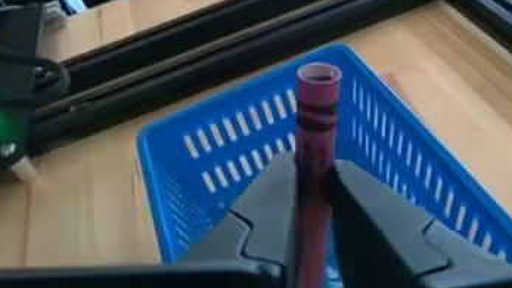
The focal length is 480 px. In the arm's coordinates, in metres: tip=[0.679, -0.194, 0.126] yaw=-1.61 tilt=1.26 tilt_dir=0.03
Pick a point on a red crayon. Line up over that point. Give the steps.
Red crayon: pixel (319, 74)
Spot straight below the gripper: (325, 177)
Error right in the image ≈ 0.003 m
Error up in the image ≈ 0.005 m
Image right, in the arm's axes = (cos(yaw), sin(yaw)) = (cos(-1.61), sin(-1.61)) = (-0.039, -0.999)
Image up, in the arm's axes = (-sin(yaw), cos(yaw)) = (0.999, -0.039)
Move = error right × image right + error up × image up = 0.003 × (-0.039, -0.999) + 0.005 × (0.999, -0.039) = (0.005, -0.003) m
Target = tip + move = (0.679, -0.194) + (0.005, -0.003) = (0.684, -0.197) m
Length of the move = √(0.005² + (-0.003)²) = 0.006 m
Already lined up (within 0.02 m)? 0.006 < 0.02, so yes
